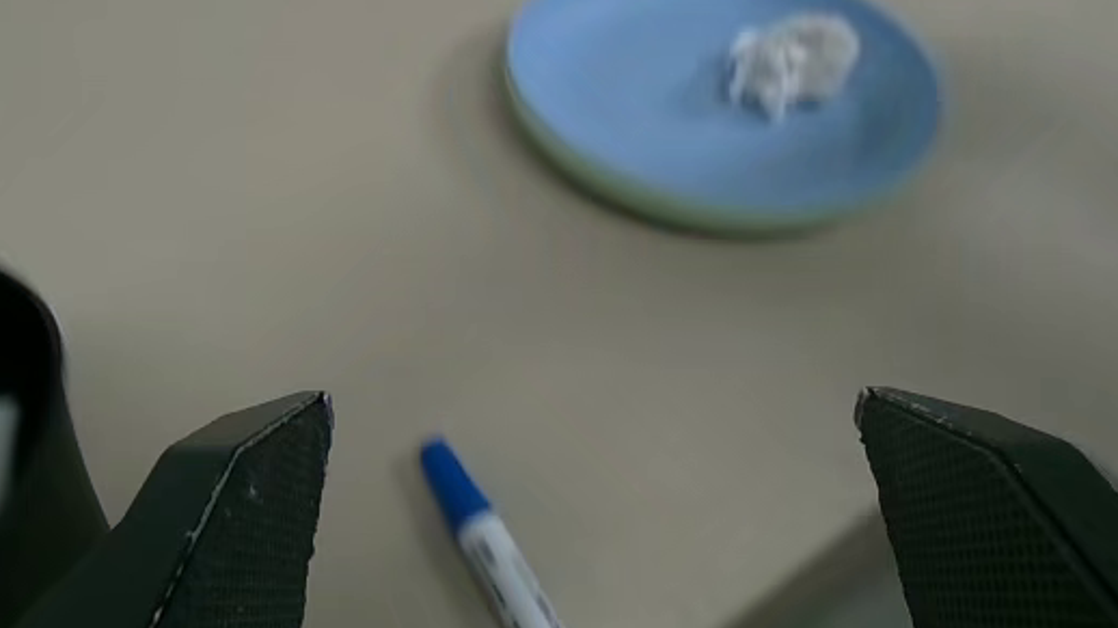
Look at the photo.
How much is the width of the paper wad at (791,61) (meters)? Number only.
0.043
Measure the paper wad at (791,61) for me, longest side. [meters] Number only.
0.065
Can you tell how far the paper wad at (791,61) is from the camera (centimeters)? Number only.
38.4
